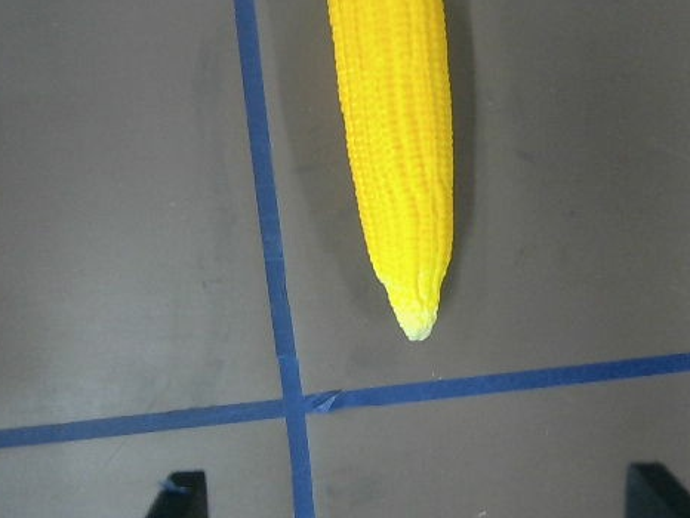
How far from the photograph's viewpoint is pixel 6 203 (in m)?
0.343

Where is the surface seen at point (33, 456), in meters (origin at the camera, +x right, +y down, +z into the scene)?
(-0.161, 0.102, 0.361)

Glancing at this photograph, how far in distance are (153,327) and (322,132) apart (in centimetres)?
13.0

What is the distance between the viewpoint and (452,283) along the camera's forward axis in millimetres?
347

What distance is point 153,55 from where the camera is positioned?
332 mm

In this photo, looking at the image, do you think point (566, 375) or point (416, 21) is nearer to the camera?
point (416, 21)

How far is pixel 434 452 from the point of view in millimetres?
360

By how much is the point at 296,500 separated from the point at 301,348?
3.21 inches

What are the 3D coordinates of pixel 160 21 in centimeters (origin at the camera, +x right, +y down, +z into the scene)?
(-8.9, -11.5, 32.9)

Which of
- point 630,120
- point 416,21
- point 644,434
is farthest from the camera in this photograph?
point 644,434

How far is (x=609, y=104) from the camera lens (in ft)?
1.094

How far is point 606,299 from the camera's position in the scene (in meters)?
0.348

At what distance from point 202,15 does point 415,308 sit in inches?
6.82

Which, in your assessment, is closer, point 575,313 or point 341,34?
point 341,34

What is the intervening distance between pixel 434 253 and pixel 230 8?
0.504 ft

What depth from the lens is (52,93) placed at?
0.335 meters

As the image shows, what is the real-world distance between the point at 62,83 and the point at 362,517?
267 millimetres

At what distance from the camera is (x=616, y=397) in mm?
355

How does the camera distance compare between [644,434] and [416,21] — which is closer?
[416,21]

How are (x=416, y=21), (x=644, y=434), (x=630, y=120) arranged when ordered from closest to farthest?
(x=416, y=21), (x=630, y=120), (x=644, y=434)

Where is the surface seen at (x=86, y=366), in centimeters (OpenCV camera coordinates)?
(-13.1, 5.5, 35.4)

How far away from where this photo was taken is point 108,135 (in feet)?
1.107

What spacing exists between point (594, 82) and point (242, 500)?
0.913 feet
